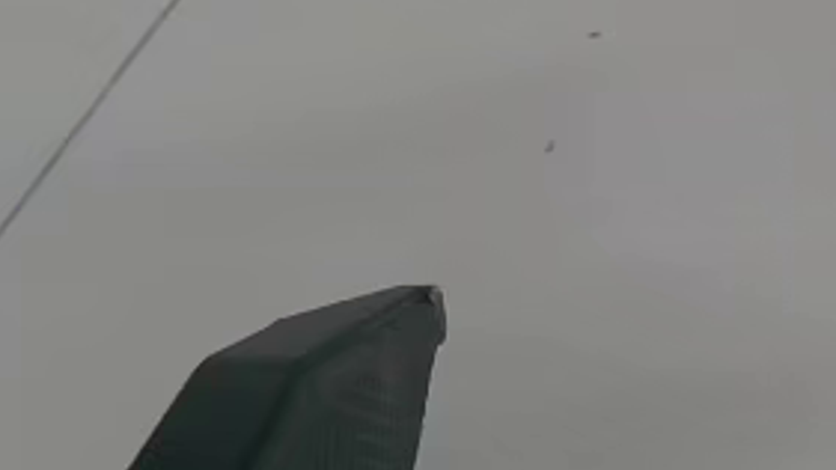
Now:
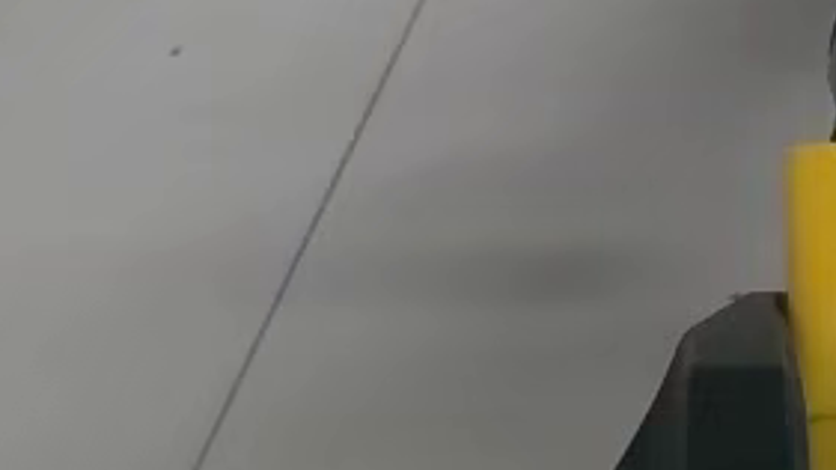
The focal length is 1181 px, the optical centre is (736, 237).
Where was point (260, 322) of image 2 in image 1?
[147, 13]
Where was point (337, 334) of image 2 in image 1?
[218, 29]
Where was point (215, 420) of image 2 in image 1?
[92, 86]
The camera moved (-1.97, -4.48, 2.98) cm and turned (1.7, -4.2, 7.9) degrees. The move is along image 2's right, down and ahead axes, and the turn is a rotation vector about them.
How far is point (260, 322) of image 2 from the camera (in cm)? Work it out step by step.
Same point in image 1: (147, 13)
Lens distortion: small
Without the rotation = (147, 13) rotated by (-1.7, 4.2, -7.9) degrees = (232, 130)
Disparity in y = 130 - 322 = -192 px
Pixels from centre = 130 - 237 = -107 px
Depth = (focal length · move down - pixels from centre · move ahead) / disparity = (1181 · (-4.48) - (-107) · 2.98) / (-192) = (-5290.88 - (-318.86)) / (-192) = -4972.02 / (-192) = 25.9 cm
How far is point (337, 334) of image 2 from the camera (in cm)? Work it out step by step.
Same point in image 1: (218, 29)
Lens distortion: small
Without the rotation = (218, 29) rotated by (-1.7, 4.2, -7.9) degrees = (299, 135)
Disparity in y = 135 - 334 = -199 px
Pixels from centre = 135 - 237 = -102 px
Depth = (focal length · move down - pixels from centre · move ahead) / disparity = (1181 · (-4.48) - (-102) · 2.98) / (-199) = (-5290.88 - (-303.96)) / (-199) = -4986.92 / (-199) = 25.1 cm
